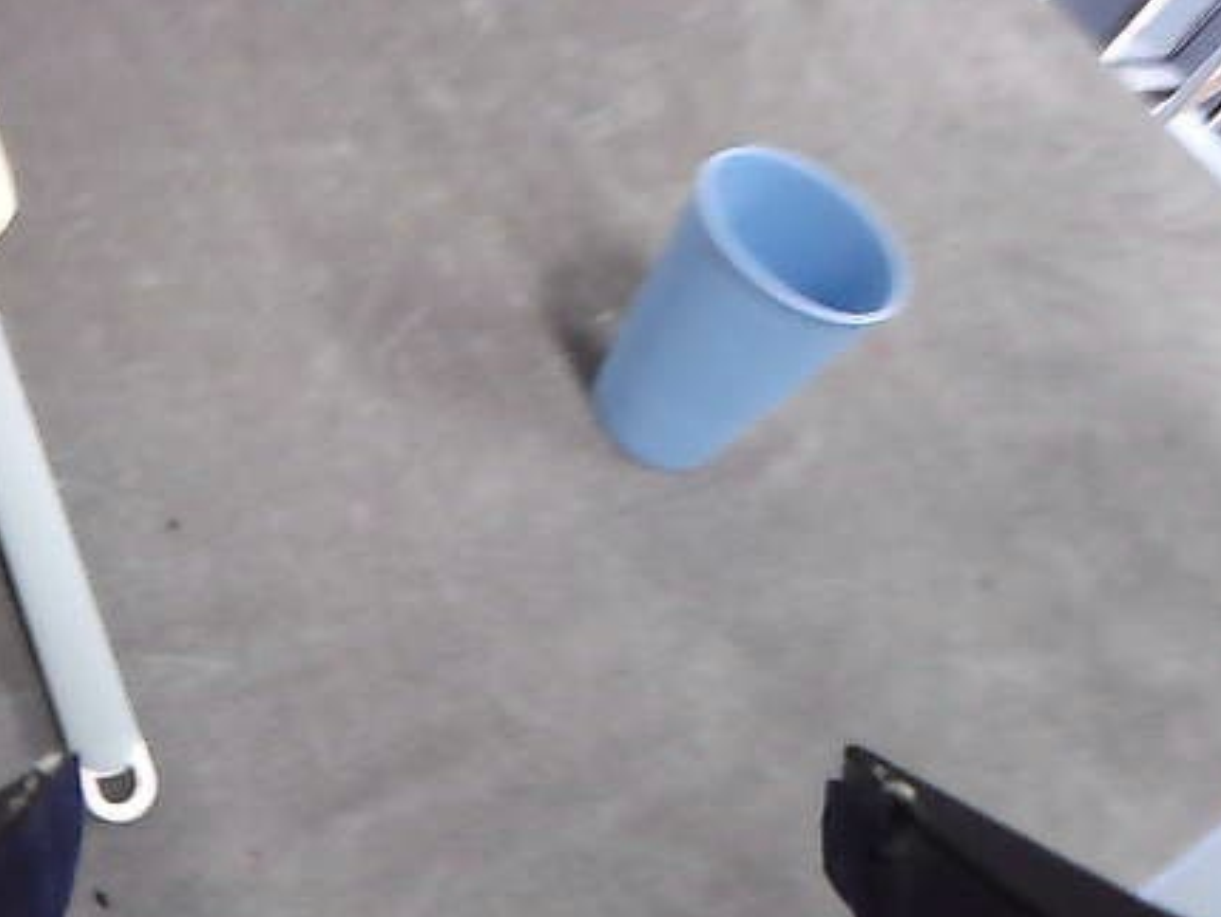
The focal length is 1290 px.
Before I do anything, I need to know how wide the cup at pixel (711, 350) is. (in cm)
7.2 cm.

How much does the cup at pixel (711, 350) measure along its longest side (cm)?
12.3 cm.

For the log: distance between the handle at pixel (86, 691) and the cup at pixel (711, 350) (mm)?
244 mm.

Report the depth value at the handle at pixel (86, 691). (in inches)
13.8 in.

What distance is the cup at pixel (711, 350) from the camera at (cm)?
45.9 cm.

